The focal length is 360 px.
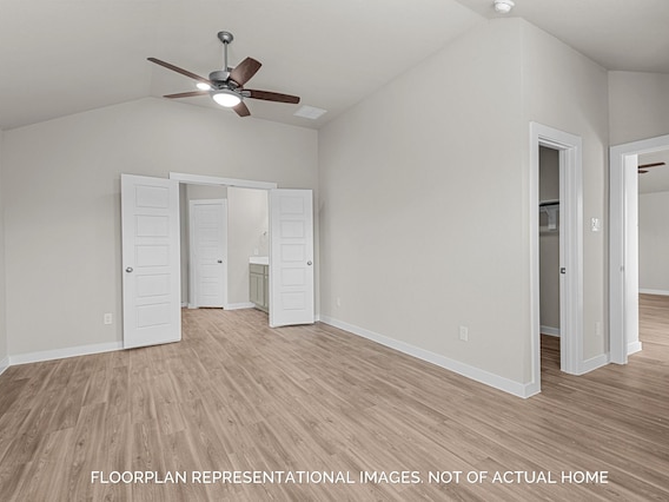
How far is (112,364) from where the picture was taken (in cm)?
395

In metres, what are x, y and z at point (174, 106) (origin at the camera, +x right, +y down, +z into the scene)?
(-2.10, -1.91, 4.87)

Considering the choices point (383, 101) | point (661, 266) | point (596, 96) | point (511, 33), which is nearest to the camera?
point (511, 33)

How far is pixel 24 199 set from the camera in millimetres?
4088

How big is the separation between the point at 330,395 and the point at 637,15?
3.66 m

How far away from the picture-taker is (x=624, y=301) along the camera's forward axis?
11.4ft

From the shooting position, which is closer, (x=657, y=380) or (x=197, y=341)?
(x=657, y=380)

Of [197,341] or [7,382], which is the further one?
[197,341]

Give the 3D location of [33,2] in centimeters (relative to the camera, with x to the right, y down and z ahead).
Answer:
(-180, -148, 224)

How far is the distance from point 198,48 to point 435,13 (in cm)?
219

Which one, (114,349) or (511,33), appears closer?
(511,33)

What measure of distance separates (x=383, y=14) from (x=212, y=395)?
11.3 feet

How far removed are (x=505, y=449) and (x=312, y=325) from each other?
3.70m

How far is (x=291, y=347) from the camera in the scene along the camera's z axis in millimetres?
4417

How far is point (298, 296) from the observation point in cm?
561

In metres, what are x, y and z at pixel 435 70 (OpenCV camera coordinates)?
(1.02, -1.82, 3.58)

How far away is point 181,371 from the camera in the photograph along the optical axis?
12.0 ft

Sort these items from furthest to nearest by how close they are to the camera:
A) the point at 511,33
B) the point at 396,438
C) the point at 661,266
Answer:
the point at 661,266 → the point at 511,33 → the point at 396,438

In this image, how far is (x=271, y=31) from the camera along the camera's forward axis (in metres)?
3.20

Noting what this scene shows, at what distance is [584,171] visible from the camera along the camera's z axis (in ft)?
10.8

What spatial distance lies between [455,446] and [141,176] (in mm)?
4503

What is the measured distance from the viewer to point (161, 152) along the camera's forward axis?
4802 mm

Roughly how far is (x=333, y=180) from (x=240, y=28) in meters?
2.65
